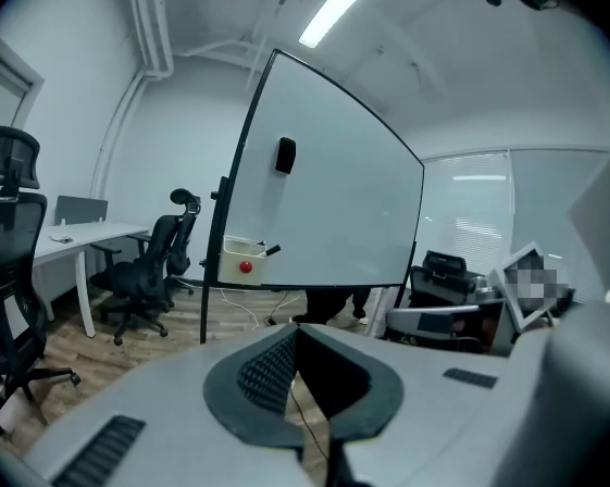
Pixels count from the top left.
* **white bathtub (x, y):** White bathtub not visible
* **small pale box pixel:** (238,261)
